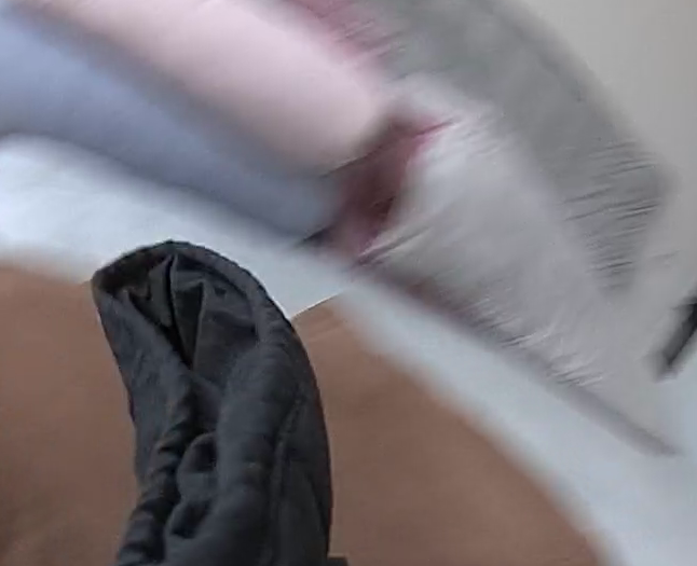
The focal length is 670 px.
Query: Looking at this photo, is the point at 69,57 or the point at 425,202 farther from where the picture was taken?
(A) the point at 425,202
(B) the point at 69,57
Result: A
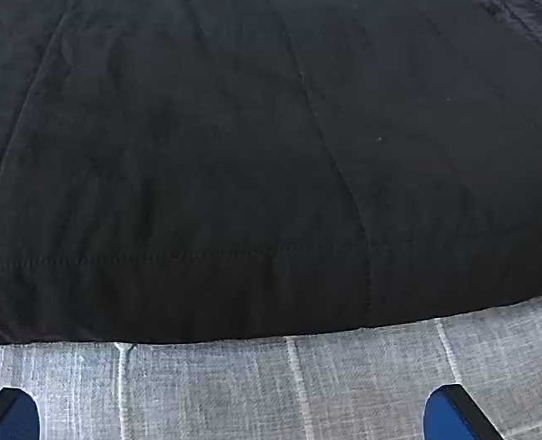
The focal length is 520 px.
Query: Looking at this photo, is the point at 202,432 or the point at 164,54 farther from where the picture was taken?
(A) the point at 202,432
(B) the point at 164,54
Result: B
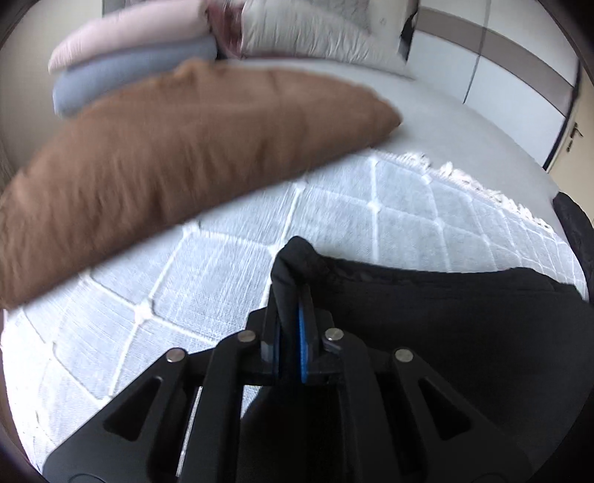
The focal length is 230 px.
Query: Looking at this photo, is the point at 325,145 or the point at 277,219 farther from where the picture was taken?
(A) the point at 277,219
(B) the point at 325,145
Result: B
